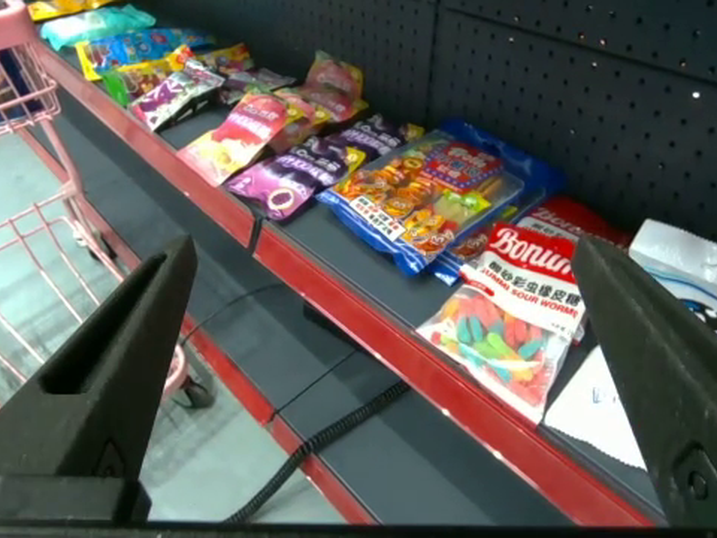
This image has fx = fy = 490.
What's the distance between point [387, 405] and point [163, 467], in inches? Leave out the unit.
17.0

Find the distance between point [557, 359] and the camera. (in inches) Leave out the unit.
16.1

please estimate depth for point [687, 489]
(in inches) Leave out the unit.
3.3

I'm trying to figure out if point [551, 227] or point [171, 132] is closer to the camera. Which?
point [551, 227]

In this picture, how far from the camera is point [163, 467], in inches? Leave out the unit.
35.5

